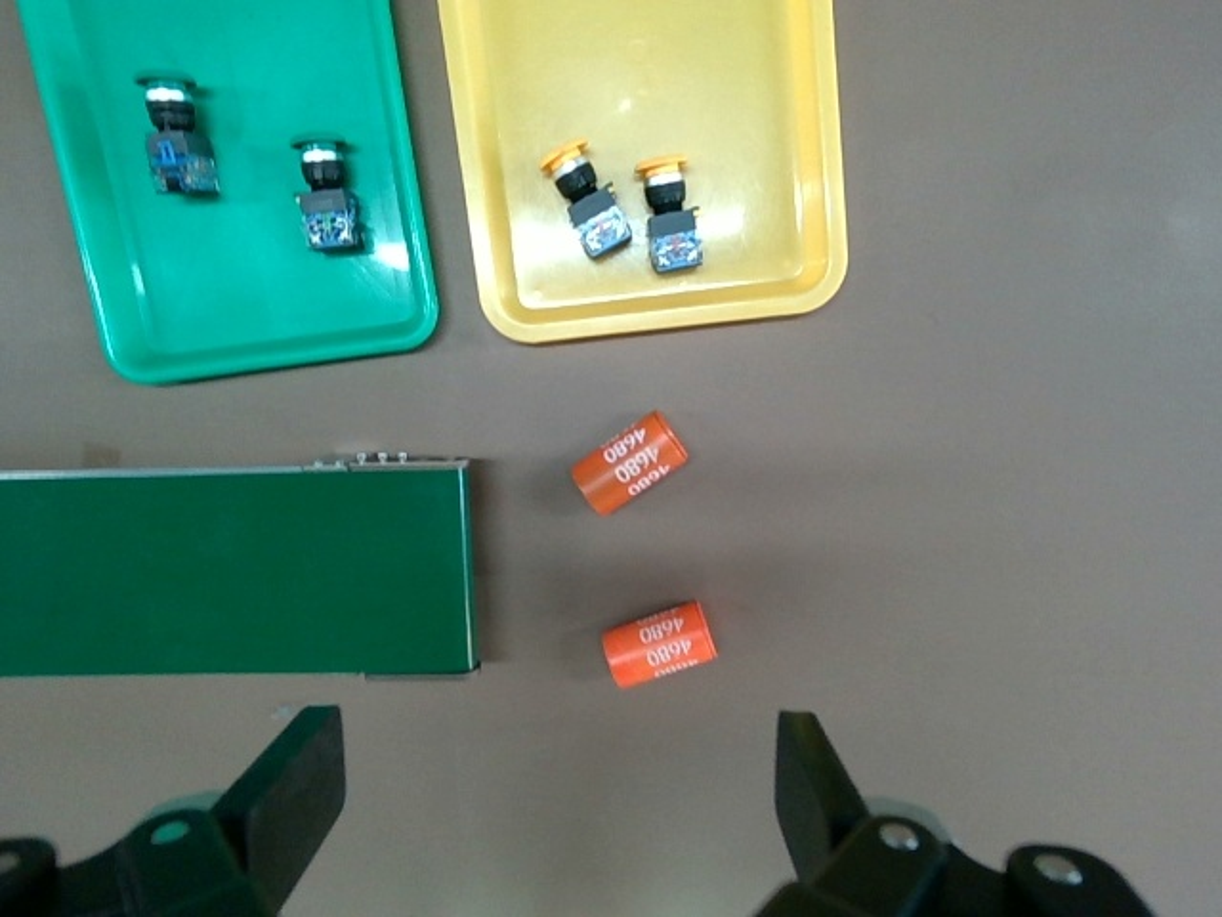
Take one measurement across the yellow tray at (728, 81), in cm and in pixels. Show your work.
Real span ~ 26.4 cm
Edge pixels: (462, 173), (841, 149)
Apparent span = sqrt((841 - 462)**2 + (173 - 149)**2) = 380 px
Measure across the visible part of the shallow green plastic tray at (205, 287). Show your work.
Real span ~ 24.9 cm
Edge pixels: (67, 198), (408, 144)
Apparent span = sqrt((408 - 67)**2 + (198 - 144)**2) = 345 px
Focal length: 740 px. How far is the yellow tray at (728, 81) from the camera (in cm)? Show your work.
Depth = focal length * real span / apparent span = 740 * 26.4 / 380 = 51.4 cm
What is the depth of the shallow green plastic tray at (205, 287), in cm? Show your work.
Depth = focal length * real span / apparent span = 740 * 24.9 / 345 = 53.4 cm
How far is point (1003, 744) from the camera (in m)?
0.609
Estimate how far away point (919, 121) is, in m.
0.529
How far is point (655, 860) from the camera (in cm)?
63.3
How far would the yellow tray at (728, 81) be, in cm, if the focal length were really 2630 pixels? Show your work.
Depth = focal length * real span / apparent span = 2630 * 26.4 / 380 = 182.7 cm
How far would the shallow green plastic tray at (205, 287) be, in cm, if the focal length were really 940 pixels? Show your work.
Depth = focal length * real span / apparent span = 940 * 24.9 / 345 = 67.8 cm
